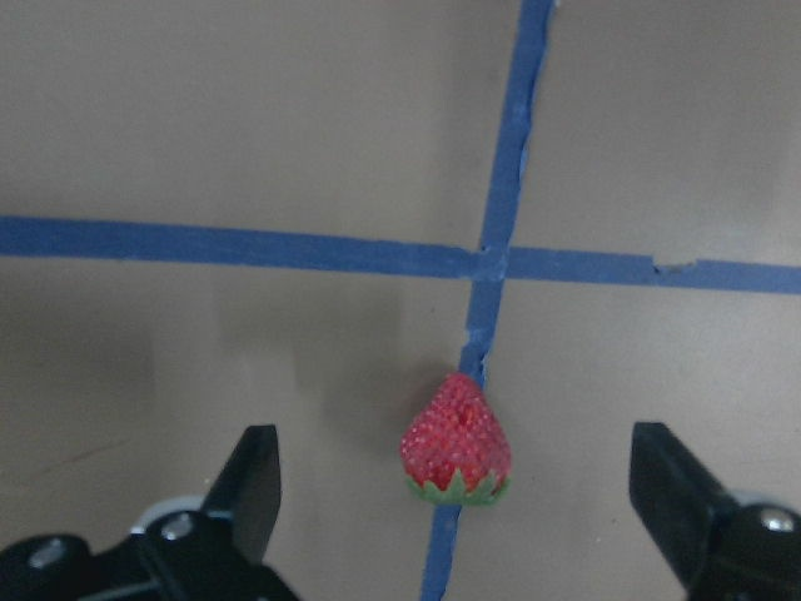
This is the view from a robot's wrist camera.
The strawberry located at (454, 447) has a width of 3 cm.
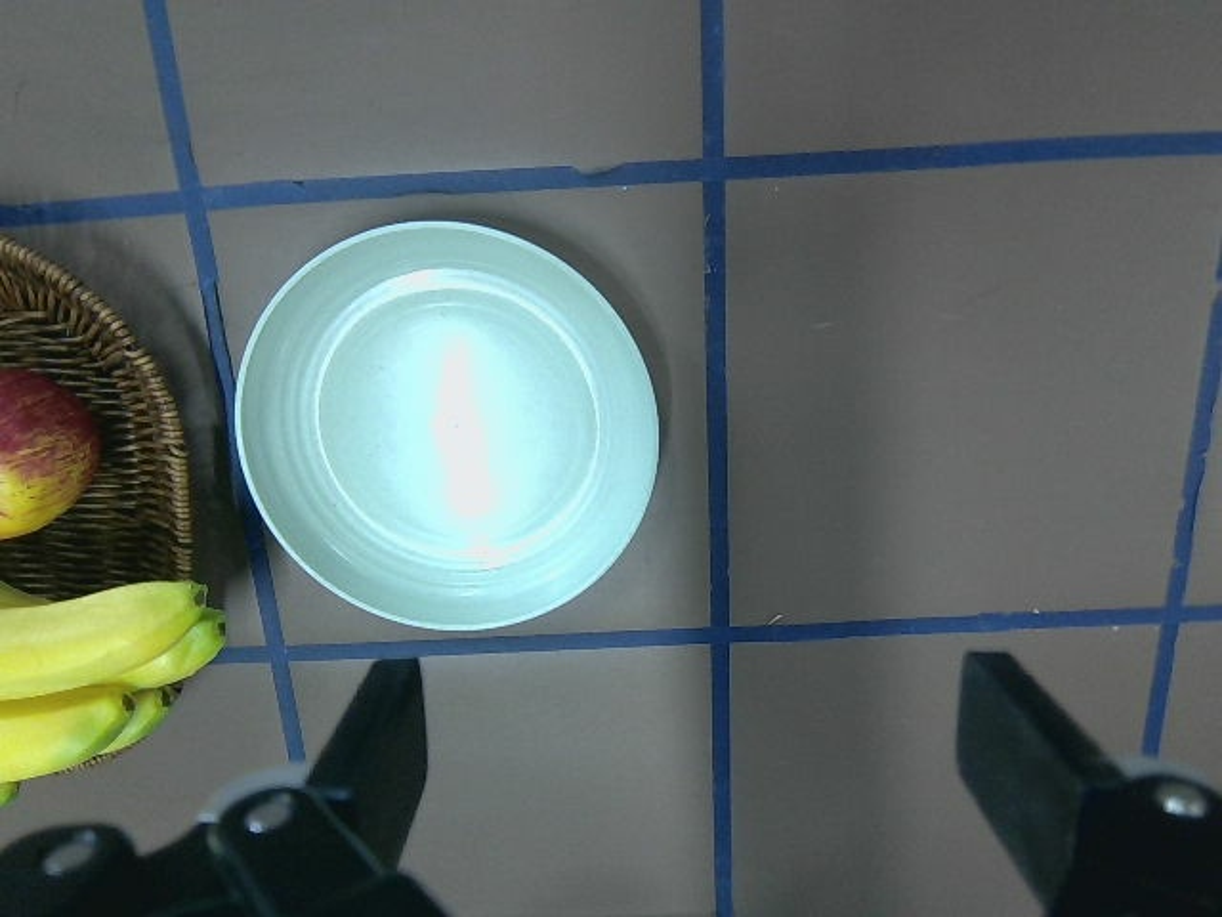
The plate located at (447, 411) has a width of 19 cm.
